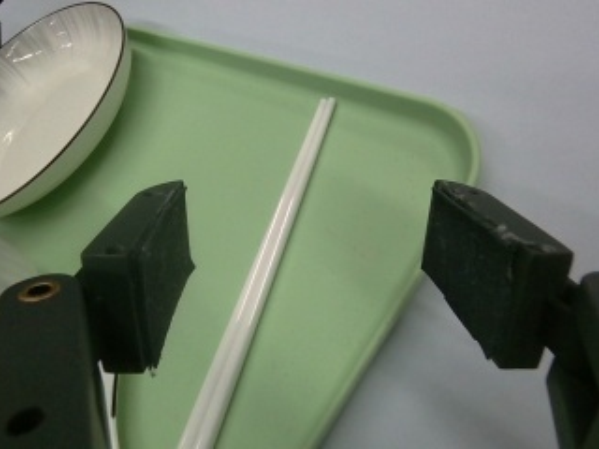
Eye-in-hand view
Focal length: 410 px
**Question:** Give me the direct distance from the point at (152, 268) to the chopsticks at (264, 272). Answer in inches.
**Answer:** Straight-line distance, the point at (152, 268) to the chopsticks at (264, 272): 3.7 inches.

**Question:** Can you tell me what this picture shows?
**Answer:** A gripper's two dark fingers are open above a green tray holding a pair of white chopsticks and a white bowl.

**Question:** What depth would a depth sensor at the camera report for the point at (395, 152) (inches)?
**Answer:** Relative to the camera, the point at (395, 152) sits at a depth of 6.9 inches.

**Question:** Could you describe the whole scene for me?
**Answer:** A light green tray with rounded corners rests on a pale surface, with a pair of white chopsticks lying across it. A white bowl with a dark rim and fine lines inside sits at the upper left, partly out of frame. Two dark gripper fingers reach in from the left and right sides.

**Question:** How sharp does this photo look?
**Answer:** Slightly soft and a bit grainy

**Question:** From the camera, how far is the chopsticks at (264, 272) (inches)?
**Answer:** The chopsticks at (264, 272) has a depth from the camera of 6.8 inches.

